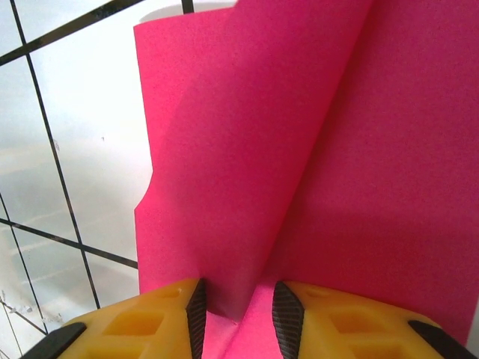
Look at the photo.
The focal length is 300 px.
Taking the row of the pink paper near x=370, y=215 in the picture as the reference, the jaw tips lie below it.
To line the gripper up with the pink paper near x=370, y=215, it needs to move 28 mm to the right.
